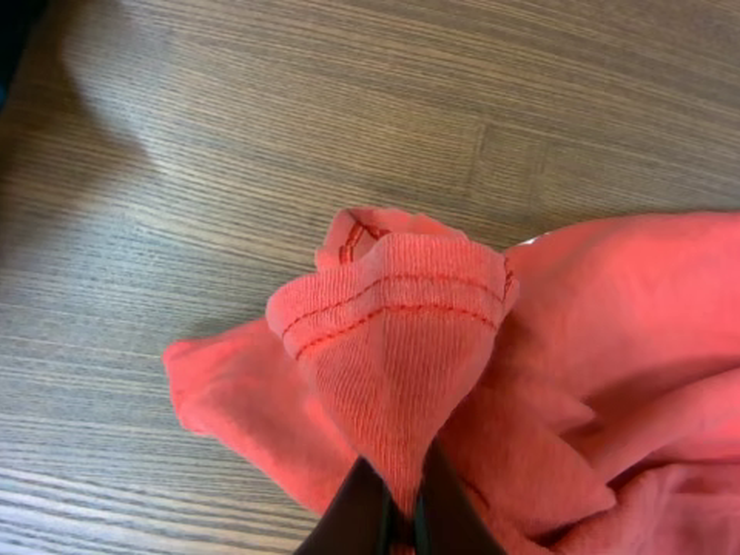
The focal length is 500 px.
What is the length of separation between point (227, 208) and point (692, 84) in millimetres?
273

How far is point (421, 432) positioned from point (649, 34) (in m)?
0.298

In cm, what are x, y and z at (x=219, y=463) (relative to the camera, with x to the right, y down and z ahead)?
(-7.4, 9.3, 25.5)

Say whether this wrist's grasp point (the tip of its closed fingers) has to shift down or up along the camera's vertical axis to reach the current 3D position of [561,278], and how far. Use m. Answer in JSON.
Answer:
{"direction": "up", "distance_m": 0.034}

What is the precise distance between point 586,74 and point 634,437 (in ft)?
0.658

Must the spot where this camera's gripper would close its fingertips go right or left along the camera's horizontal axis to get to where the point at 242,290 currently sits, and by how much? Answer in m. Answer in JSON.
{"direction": "left", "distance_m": 0.069}

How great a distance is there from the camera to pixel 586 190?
272 millimetres

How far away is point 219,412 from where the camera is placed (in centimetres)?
22.9

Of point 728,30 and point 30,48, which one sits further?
point 728,30

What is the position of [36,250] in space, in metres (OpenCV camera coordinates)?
(-0.157, -0.013, 0.247)

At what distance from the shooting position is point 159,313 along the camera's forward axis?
25.2cm

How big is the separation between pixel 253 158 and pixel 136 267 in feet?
0.256

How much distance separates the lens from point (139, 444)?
25.1 centimetres

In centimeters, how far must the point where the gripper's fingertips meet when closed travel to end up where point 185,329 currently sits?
18.5

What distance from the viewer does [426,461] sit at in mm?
77

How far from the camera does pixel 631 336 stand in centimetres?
26.5

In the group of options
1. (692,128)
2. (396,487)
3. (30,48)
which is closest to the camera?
(396,487)

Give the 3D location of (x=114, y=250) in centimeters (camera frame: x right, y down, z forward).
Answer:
(-12.3, -1.3, 25.0)

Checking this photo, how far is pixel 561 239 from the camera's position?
0.266 metres

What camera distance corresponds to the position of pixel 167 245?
0.252 metres

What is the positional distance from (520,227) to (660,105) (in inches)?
4.43

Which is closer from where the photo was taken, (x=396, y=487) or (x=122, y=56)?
(x=396, y=487)

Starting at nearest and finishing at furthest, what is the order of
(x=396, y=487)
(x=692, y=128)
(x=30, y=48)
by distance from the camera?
(x=396, y=487), (x=30, y=48), (x=692, y=128)

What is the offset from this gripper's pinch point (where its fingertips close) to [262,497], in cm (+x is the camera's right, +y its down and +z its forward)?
(-6.0, 7.7, 16.2)

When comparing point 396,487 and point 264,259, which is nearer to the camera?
point 396,487

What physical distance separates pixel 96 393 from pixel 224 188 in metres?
0.116

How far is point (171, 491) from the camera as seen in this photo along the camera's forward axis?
9.94 inches
